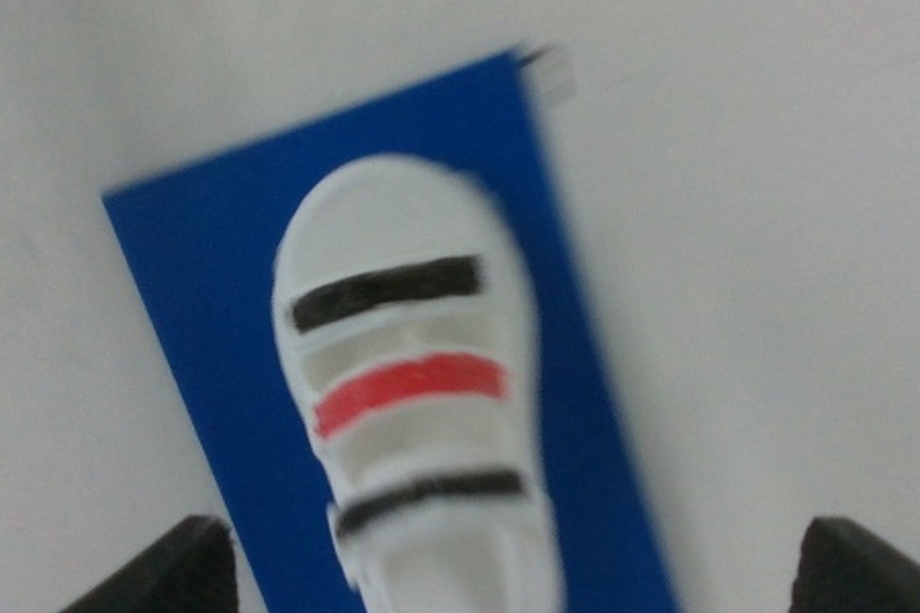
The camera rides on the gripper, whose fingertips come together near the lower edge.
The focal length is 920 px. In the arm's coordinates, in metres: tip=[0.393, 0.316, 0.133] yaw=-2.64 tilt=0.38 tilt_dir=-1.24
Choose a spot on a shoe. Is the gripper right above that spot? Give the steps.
Shoe: pixel (414, 430)
Going straight down, the gripper lands at: (469, 507)
Error right in the picture: about -0.011 m
Error up in the picture: about 0.016 m
Picture right, in the arm's axes = (cos(yaw), sin(yaw)) = (cos(-2.64), sin(-2.64)) = (-0.877, -0.481)
Picture up, in the arm's axes = (-sin(yaw), cos(yaw)) = (0.481, -0.877)
Move = error right * picture right + error up * picture up = -0.011 * (-0.877, -0.481) + 0.016 * (0.481, -0.877) = (0.017, -0.009) m
New position = tip + move = (0.393, 0.316) + (0.017, -0.009) = (0.410, 0.307) m
Length of the move = sqrt(0.017^2 + (-0.009)^2) = 0.019 m
Lined up (within 0.02 m)? 0.019 < 0.02, so yes
